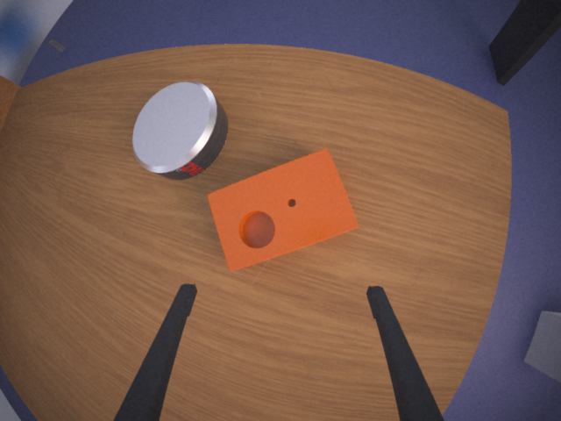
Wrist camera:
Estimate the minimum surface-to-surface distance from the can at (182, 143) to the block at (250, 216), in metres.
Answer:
Approx. 0.027 meters.
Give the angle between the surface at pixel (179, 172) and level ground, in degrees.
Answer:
Approx. 89 degrees.
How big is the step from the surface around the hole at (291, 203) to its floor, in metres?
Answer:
Approx. 0.006 meters.
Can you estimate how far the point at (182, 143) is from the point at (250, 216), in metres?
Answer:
Approx. 0.075 meters.
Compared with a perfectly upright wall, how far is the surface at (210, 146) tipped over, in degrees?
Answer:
Approx. 0 degrees.
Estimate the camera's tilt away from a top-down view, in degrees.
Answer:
Approx. 11 degrees.
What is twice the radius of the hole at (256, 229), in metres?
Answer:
Approx. 0.025 meters.
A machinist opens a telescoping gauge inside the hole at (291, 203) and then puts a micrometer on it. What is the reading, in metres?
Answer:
Approx. 0.005 meters.
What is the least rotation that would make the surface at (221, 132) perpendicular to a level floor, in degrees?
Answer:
Approx. 0 degrees.
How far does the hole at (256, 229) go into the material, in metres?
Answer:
Approx. 0.009 meters.
